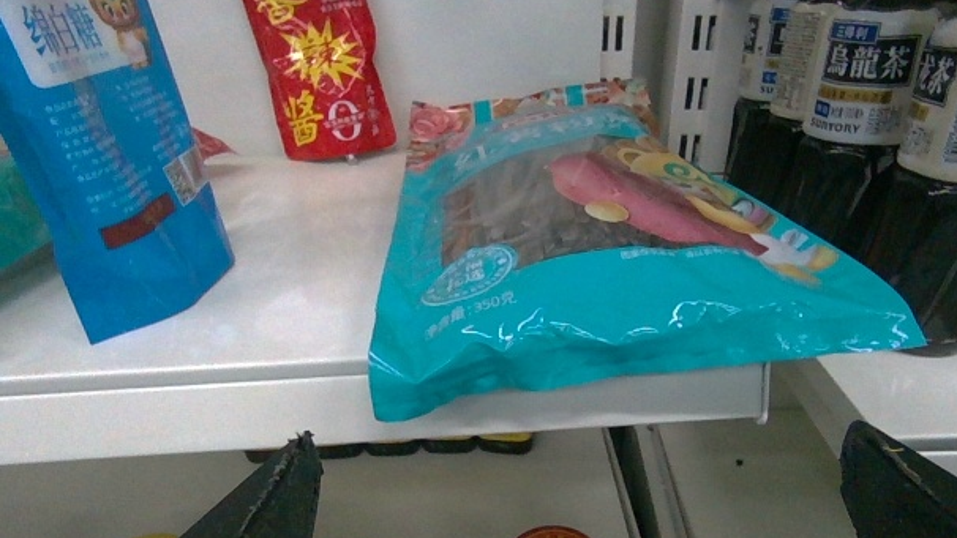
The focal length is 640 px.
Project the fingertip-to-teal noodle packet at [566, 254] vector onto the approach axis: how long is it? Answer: 16 cm
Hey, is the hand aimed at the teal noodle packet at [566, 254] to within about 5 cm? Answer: yes
